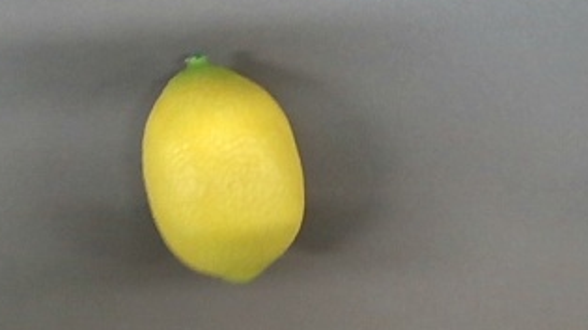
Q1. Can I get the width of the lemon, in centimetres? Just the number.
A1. 6.7

